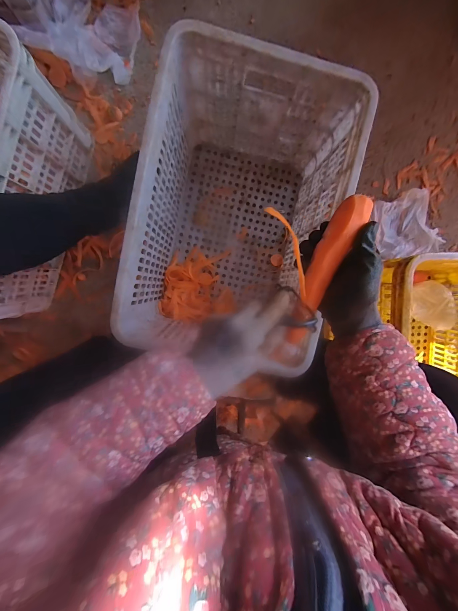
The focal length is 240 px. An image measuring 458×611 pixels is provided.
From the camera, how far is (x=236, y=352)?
0.777 ft

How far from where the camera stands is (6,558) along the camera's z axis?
153 mm

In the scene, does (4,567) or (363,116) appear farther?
(363,116)

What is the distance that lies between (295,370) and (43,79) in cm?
68.4

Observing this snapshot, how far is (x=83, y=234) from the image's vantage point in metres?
0.494

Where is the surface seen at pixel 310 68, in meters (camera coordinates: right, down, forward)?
(0.134, -0.387, 0.385)

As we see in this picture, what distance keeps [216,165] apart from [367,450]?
26.58 inches

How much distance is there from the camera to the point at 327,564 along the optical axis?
0.139 metres

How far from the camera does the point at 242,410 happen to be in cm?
67.0

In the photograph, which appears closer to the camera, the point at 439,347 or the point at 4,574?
the point at 4,574

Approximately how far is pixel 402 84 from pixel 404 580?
0.979 metres

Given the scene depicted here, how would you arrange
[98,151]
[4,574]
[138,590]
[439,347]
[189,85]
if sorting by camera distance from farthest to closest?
[439,347] > [98,151] > [189,85] > [4,574] > [138,590]

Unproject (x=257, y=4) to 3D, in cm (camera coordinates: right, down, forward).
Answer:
(7.0, -74.5, 58.5)

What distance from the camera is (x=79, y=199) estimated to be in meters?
0.473

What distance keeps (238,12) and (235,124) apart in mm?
328

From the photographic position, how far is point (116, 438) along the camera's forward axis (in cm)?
20.7

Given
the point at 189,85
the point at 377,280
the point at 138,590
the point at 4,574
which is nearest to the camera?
the point at 138,590

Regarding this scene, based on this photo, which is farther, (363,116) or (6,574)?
(363,116)

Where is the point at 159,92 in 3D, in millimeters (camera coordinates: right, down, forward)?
(-106, -325, 361)

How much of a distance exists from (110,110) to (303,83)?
486 mm

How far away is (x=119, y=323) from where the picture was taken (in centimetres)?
39.4

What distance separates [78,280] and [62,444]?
529 mm

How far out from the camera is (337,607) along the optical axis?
0.127m
